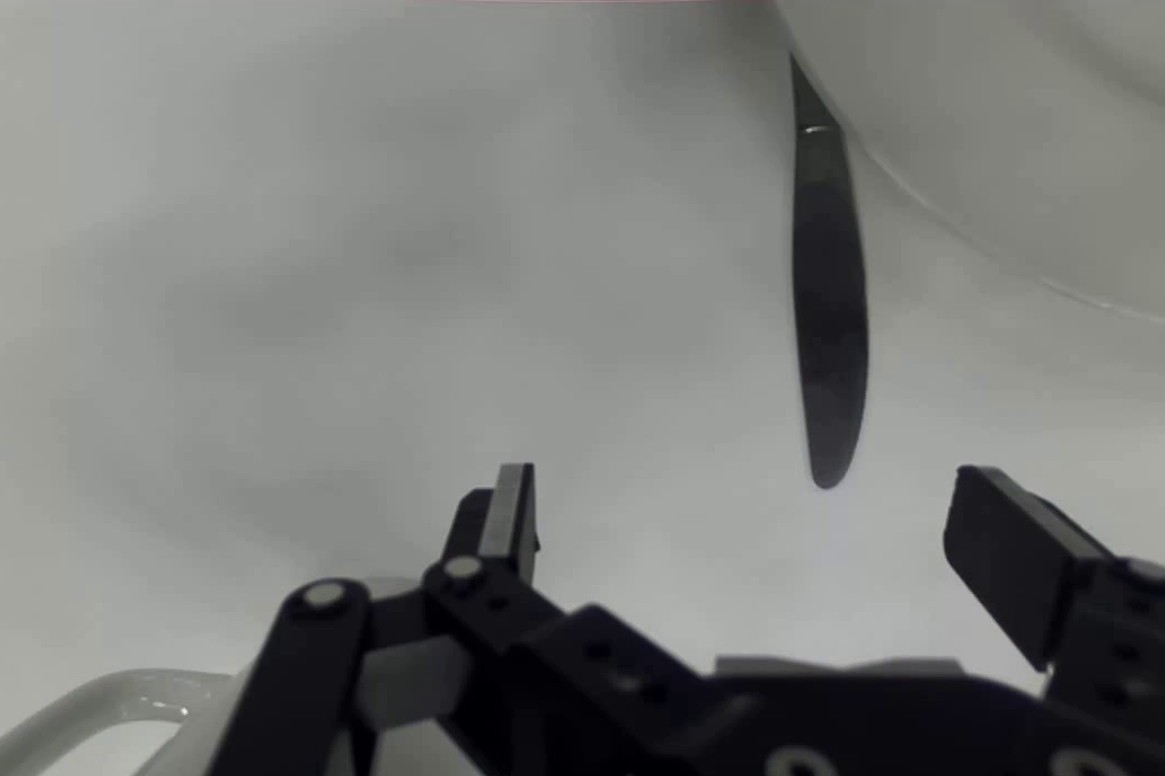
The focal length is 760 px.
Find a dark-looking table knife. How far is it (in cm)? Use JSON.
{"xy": [830, 299], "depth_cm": 18.5}
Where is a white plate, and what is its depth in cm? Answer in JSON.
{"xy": [1132, 200], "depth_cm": 15.5}
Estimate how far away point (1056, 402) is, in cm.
19.0
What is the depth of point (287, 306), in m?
0.196
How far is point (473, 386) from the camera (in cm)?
19.9
